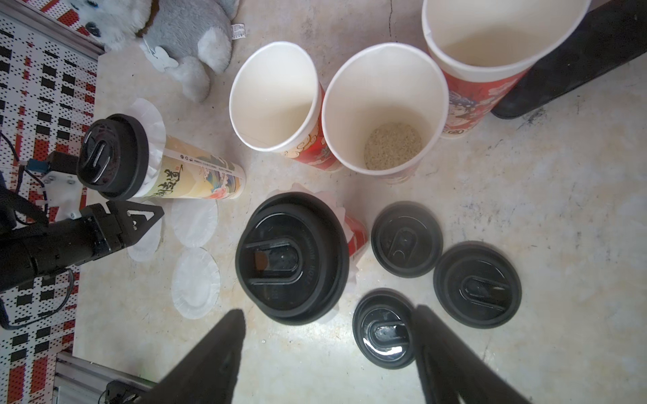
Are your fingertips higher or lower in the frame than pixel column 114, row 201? Lower.
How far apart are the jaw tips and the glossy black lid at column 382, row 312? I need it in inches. Approximately 8.9 in.
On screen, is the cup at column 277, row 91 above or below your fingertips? Above.
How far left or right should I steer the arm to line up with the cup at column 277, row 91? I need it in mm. Left 54 mm.
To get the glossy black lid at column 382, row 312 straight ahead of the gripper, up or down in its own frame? Down.
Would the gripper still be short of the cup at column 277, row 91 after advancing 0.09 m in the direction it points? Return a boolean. True
